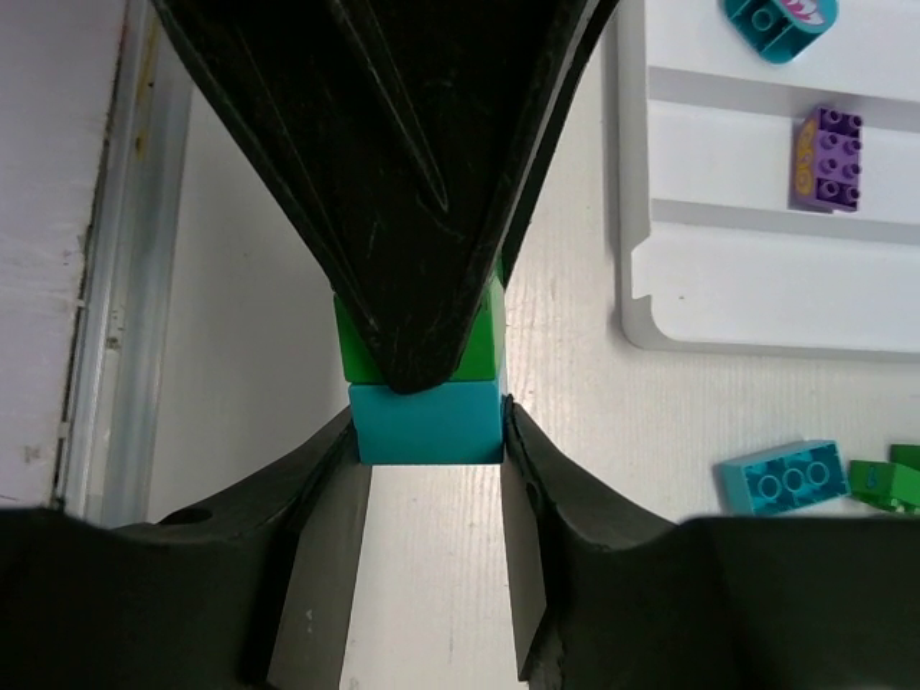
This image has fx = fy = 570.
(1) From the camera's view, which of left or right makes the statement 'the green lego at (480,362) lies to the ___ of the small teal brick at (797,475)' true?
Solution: left
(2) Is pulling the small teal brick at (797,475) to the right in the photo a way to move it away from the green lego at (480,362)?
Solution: yes
